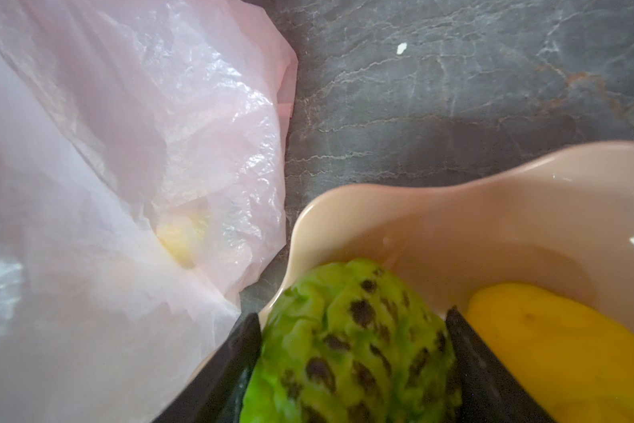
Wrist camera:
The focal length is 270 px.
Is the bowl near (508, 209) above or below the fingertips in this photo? Above.
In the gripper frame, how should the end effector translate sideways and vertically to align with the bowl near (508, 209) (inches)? 2.3 in to the right; 1.4 in up.
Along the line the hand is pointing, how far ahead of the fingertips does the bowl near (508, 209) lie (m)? Approx. 0.018 m.
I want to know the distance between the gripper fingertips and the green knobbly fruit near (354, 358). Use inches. Approx. 1.1 in.
